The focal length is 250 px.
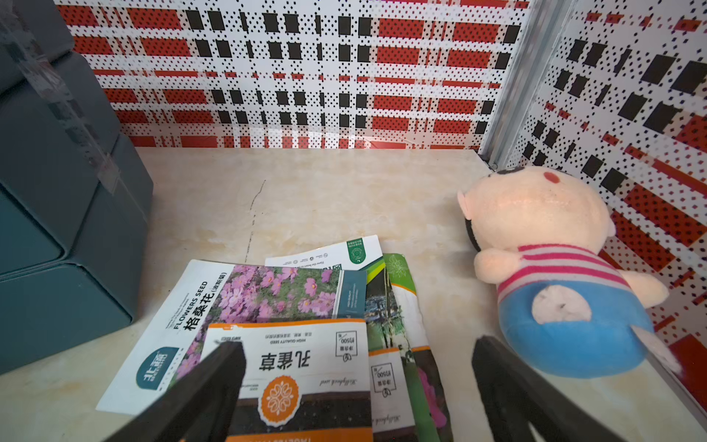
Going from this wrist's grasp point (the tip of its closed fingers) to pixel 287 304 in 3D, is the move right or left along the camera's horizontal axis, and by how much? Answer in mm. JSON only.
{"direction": "left", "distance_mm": 59}

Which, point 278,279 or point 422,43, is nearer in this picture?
point 278,279

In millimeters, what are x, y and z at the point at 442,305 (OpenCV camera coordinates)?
(80, 74, 225)

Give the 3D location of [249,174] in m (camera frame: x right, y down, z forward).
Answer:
(-0.165, -0.065, 0.388)

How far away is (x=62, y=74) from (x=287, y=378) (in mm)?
273

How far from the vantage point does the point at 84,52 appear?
1.260 feet

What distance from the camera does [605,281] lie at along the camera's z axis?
165 millimetres

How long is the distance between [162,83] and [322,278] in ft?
1.426

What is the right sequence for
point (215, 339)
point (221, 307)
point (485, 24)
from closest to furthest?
point (215, 339), point (221, 307), point (485, 24)

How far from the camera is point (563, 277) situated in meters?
0.169

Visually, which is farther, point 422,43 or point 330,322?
point 422,43

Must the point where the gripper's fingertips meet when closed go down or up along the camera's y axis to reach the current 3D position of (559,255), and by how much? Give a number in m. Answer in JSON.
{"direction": "up", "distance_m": 0.026}

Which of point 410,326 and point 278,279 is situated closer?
point 410,326

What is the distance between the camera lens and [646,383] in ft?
0.602

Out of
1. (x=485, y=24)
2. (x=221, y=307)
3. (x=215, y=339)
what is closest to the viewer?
(x=215, y=339)

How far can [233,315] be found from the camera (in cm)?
21.0

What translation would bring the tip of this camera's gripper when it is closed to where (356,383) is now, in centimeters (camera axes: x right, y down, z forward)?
(0.1, 4.9, 6.5)

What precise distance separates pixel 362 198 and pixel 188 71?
35.4 centimetres

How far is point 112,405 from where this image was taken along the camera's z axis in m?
0.164

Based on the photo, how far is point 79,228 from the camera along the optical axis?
0.541 ft

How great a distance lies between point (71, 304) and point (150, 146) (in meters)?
0.397

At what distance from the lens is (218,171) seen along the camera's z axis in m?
0.392

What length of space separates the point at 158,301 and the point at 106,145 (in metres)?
0.144

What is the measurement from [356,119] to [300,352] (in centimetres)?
38.7

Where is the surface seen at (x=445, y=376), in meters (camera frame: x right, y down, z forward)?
(0.067, 0.109, 0.183)

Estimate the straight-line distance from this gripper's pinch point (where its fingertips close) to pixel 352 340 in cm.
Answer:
8.9

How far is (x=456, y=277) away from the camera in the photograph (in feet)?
0.814
